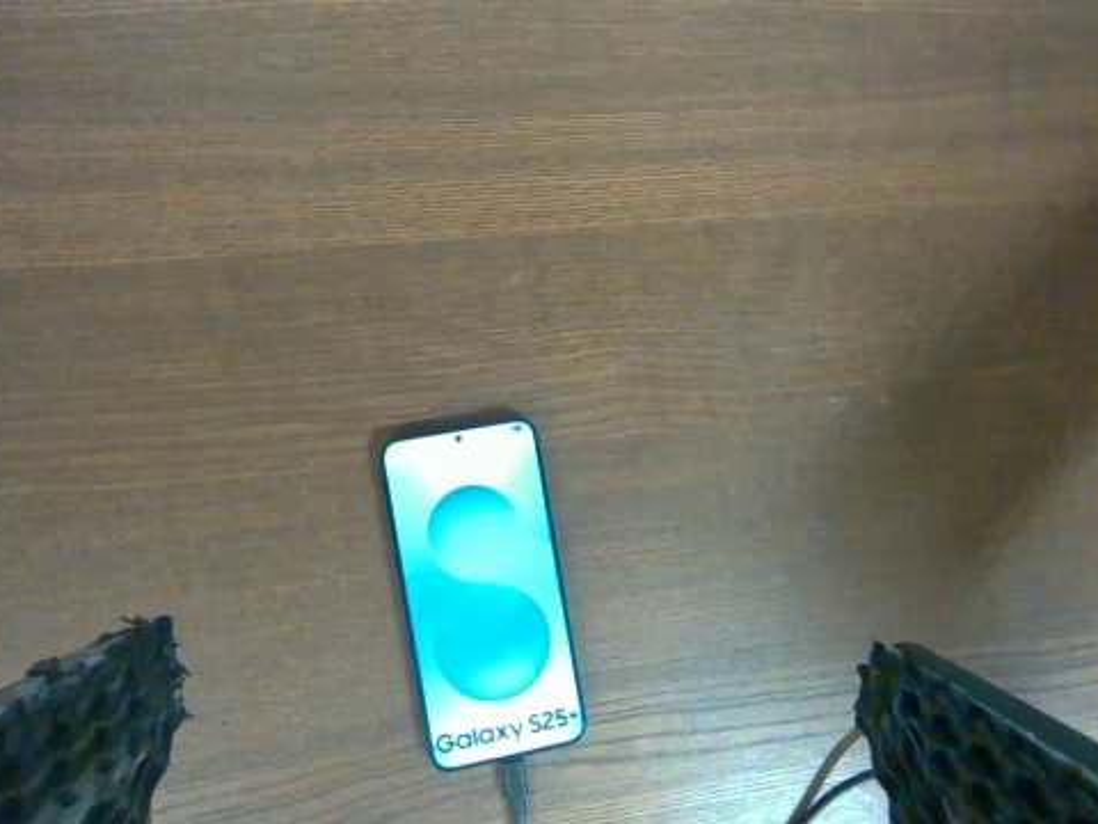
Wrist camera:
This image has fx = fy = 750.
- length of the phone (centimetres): 15.6
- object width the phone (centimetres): 7.3
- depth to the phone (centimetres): 35.2
